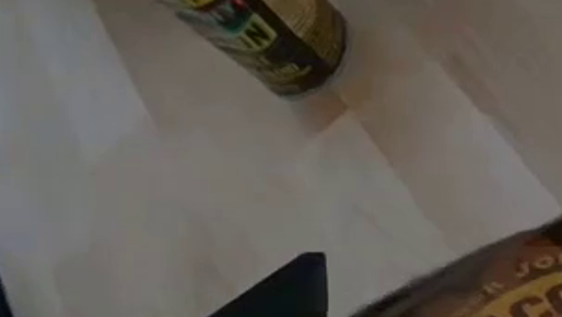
What's the z-distance of the spot at pixel (75, 158) from the camera? Answer in a sentence. Answer: Its depth is about 34.9 cm.
What's the z-distance of the spot at pixel (71, 0) from the camera? Answer in a sentence. Answer: Its depth is about 39.2 cm.
What's the z-distance of the spot at pixel (410, 264) from the camera? Answer in a sentence. Answer: Its depth is about 23.5 cm.
What's the z-distance of the spot at pixel (301, 238) from the camera? Answer in a sentence. Answer: Its depth is about 26.4 cm.
What's the z-distance of the spot at pixel (225, 284) from the camera? Answer in a sentence. Answer: Its depth is about 27.7 cm.
What's the z-distance of the spot at pixel (338, 58) from the camera? Answer in a sentence. Answer: Its depth is about 27.5 cm.
For this image, is the spot at pixel (423, 316) less than 6.4 cm away from the camera? Reply YES or NO. Answer: NO
